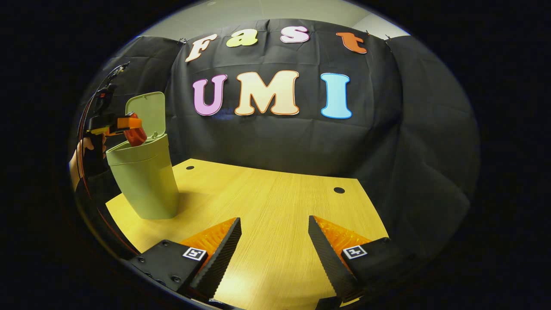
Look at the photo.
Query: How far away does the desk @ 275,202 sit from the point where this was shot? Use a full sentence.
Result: The desk @ 275,202 lies at roughly 52 centimetres from the camera.
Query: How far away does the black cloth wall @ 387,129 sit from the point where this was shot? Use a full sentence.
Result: The black cloth wall @ 387,129 lies at roughly 57 centimetres from the camera.
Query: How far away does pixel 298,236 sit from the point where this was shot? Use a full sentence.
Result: Pixel 298,236 lies at roughly 36 centimetres from the camera.
